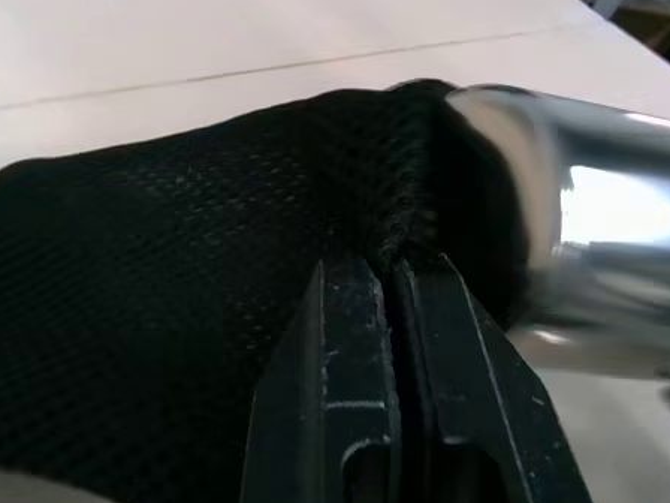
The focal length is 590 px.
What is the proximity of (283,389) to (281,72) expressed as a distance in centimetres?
27.1

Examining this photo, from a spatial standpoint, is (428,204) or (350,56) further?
(350,56)

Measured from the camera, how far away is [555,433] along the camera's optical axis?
0.204 feet

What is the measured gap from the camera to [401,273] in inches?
3.26

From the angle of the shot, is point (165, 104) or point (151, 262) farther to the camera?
point (165, 104)

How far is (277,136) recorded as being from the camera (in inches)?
5.08

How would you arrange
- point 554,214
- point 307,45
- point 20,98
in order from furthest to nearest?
point 307,45 → point 20,98 → point 554,214

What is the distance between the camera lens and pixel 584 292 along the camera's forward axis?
0.276ft

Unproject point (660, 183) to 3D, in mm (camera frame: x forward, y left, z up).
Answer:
(87, -48, 10)

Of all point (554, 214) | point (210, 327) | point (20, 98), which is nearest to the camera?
point (554, 214)

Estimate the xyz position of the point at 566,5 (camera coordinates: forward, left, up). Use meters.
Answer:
(0.596, -0.238, 0.254)

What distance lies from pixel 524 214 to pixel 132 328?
73 mm

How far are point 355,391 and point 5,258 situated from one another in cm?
10.7

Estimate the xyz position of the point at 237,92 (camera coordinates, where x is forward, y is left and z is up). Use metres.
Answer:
(0.284, 0.048, 0.078)

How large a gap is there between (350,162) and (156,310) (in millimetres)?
46

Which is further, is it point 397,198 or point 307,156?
point 307,156

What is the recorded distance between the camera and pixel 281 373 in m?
0.07

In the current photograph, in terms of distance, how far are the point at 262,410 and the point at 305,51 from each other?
302 millimetres

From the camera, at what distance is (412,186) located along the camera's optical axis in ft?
0.30

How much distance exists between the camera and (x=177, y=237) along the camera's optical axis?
0.12 meters

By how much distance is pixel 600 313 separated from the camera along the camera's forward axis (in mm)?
87

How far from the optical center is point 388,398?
0.06 metres

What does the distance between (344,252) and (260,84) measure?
23.0cm
